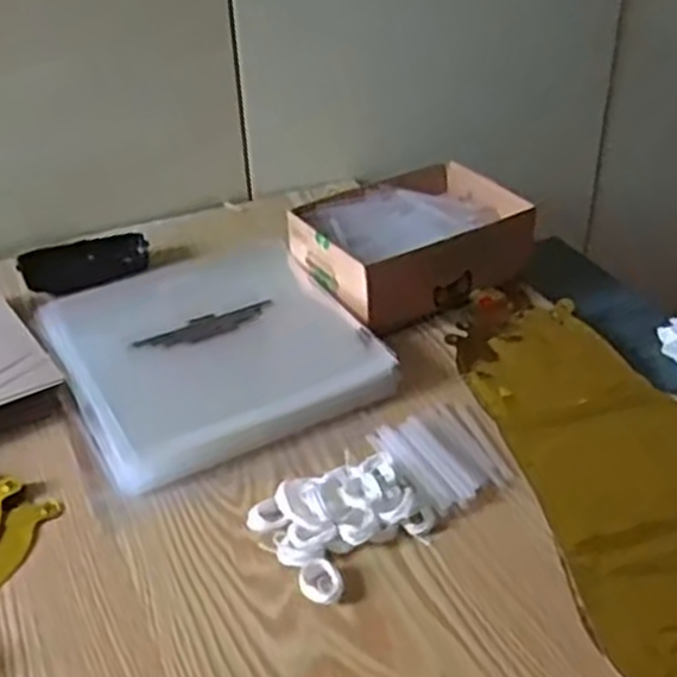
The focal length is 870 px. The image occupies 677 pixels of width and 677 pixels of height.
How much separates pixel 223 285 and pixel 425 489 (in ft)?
0.92

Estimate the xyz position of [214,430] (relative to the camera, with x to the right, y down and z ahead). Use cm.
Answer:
(-8.9, 6.6, 63.5)

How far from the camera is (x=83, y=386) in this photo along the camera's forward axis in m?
0.65

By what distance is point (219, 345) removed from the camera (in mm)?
693

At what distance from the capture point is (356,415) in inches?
25.55

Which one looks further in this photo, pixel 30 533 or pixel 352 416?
pixel 352 416

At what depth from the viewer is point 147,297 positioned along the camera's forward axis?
2.453 feet

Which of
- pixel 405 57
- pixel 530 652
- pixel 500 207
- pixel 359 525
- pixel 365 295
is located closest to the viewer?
pixel 530 652

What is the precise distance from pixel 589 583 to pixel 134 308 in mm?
419

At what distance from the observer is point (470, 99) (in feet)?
3.47

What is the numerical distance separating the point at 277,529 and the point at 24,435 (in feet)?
0.71

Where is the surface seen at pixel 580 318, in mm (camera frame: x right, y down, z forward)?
(208, -17, 739)

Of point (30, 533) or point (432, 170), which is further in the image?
point (432, 170)

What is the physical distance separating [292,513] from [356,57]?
60.6 cm

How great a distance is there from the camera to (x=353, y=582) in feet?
1.72

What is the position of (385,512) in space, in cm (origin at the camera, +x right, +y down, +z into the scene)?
(3.0, 10.9, 54.8)

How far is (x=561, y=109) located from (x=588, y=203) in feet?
0.45

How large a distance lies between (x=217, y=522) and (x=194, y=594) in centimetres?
5.6

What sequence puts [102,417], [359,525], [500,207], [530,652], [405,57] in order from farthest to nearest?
[405,57]
[500,207]
[102,417]
[359,525]
[530,652]

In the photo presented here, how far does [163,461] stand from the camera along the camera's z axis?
24.13 inches

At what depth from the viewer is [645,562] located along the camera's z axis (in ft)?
1.73

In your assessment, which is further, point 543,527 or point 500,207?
point 500,207

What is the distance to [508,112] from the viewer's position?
1.08 metres
